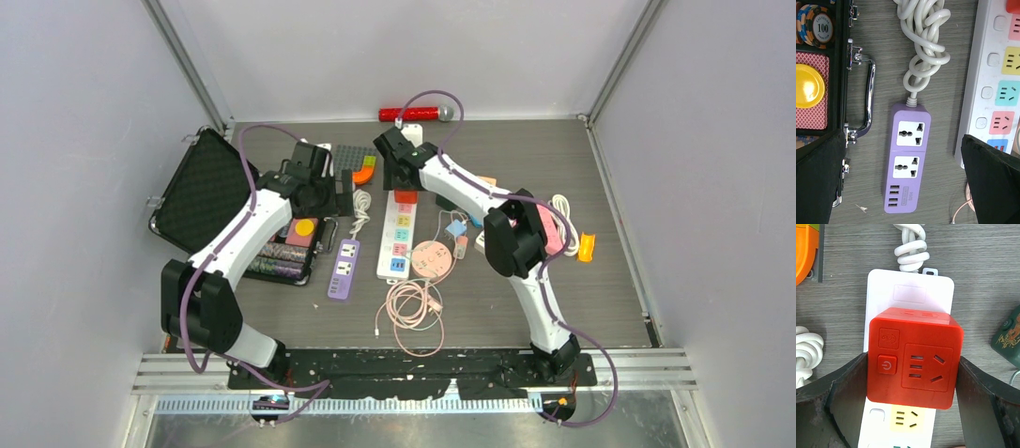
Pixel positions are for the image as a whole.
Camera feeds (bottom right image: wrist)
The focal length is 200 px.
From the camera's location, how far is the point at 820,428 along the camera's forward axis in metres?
0.073

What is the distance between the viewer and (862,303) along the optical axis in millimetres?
217

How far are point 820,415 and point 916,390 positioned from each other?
7.2cm

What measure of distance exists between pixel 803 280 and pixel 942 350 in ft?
0.565

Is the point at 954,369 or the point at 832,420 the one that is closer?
the point at 832,420

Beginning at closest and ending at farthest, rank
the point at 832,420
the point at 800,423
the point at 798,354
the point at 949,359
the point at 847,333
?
the point at 800,423, the point at 832,420, the point at 949,359, the point at 798,354, the point at 847,333

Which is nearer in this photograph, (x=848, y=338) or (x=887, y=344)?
(x=887, y=344)

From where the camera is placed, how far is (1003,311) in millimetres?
210

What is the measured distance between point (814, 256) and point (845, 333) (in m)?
0.081

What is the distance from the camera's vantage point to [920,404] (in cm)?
13.7

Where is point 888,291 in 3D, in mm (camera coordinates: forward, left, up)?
(183, 18, 40)

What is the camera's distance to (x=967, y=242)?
7.81 inches

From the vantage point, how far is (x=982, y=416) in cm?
8.4

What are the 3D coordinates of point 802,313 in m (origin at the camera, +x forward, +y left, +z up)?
(0.222, 0.114, 0.024)

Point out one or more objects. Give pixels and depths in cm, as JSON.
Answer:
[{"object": "white power strip", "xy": [908, 294], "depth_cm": 18.3}, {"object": "red cube plug", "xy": [913, 356], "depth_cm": 12.9}]

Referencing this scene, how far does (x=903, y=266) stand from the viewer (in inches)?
7.08

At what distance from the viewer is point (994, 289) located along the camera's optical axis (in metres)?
0.206

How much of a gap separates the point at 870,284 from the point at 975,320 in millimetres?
115
